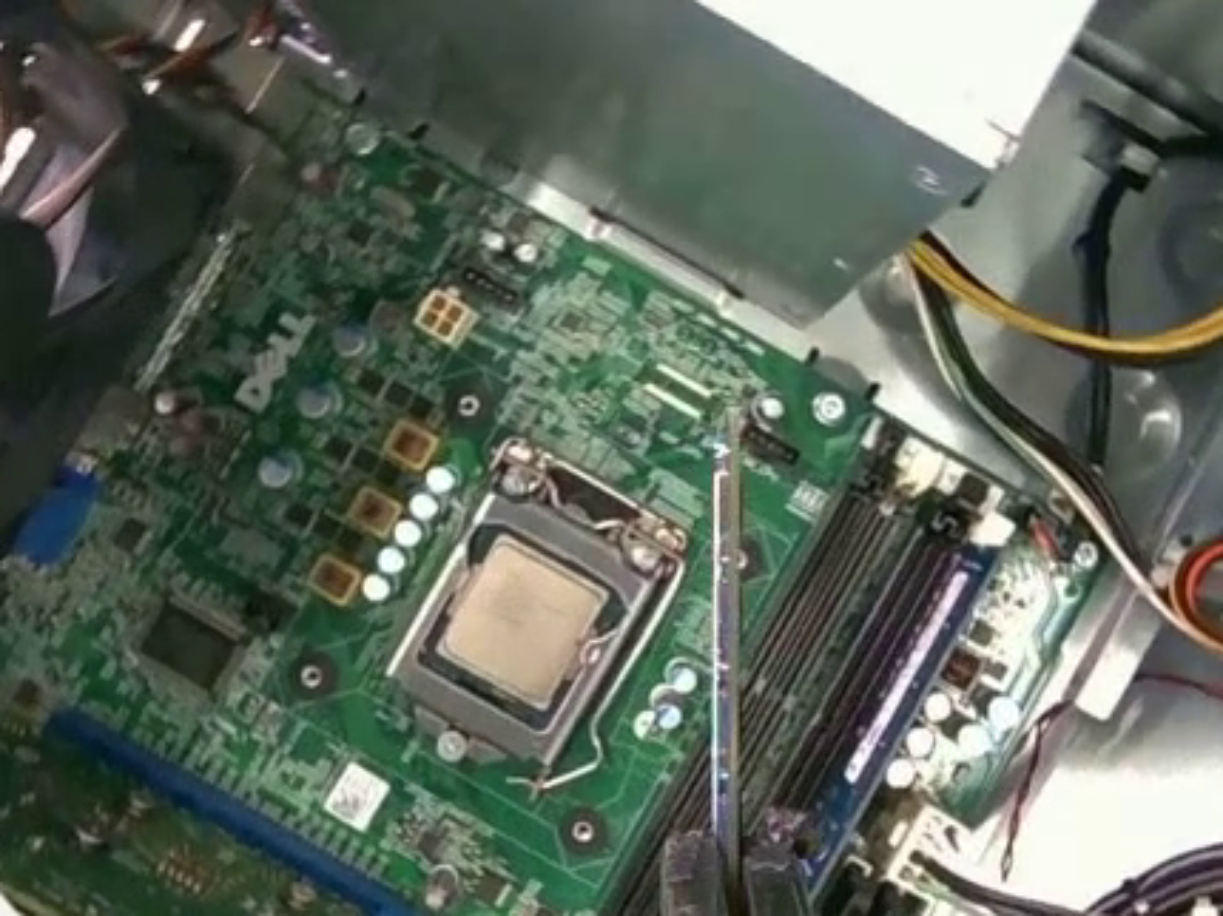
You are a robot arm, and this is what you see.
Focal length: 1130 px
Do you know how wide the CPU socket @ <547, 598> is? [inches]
1.9 inches
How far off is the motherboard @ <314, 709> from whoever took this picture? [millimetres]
271 millimetres
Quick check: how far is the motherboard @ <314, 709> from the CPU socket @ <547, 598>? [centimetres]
6.3 centimetres
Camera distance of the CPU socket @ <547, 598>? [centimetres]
26.7 centimetres
